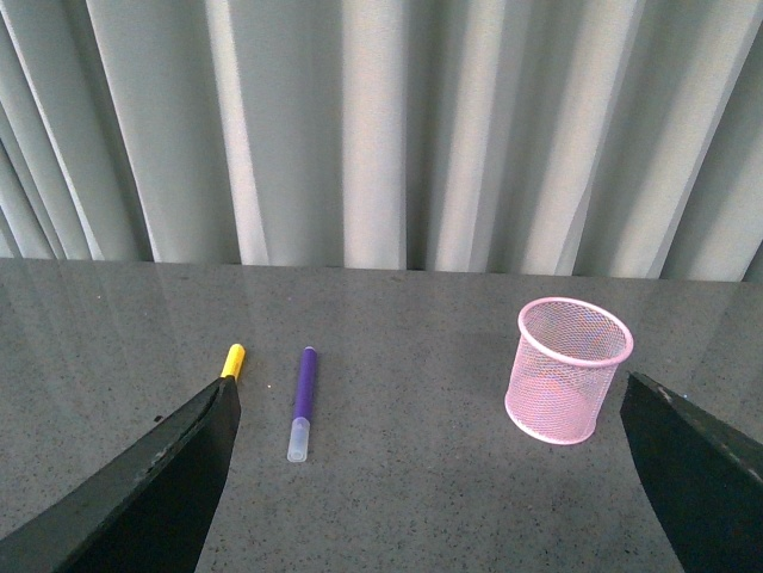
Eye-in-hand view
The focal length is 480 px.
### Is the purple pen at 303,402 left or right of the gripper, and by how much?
7.9 centimetres to the left.

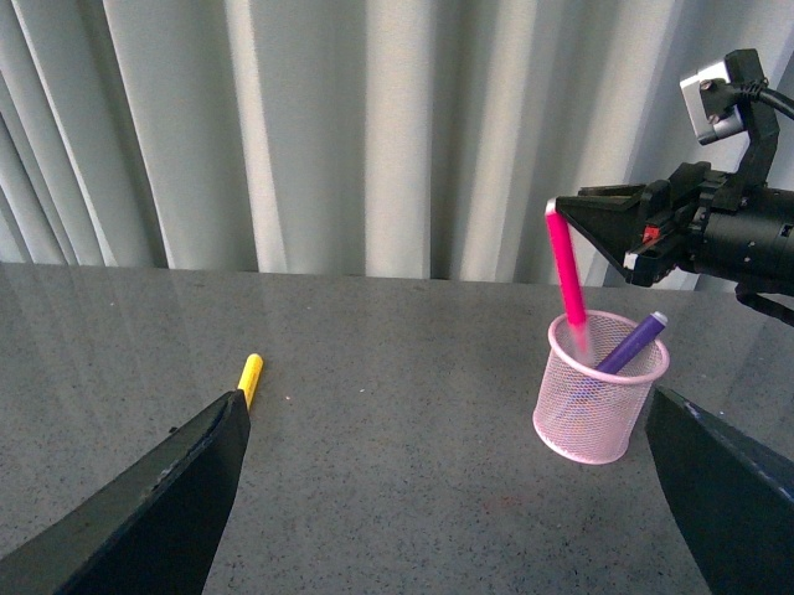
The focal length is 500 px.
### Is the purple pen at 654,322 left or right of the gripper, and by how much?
19.0 centimetres to the right.

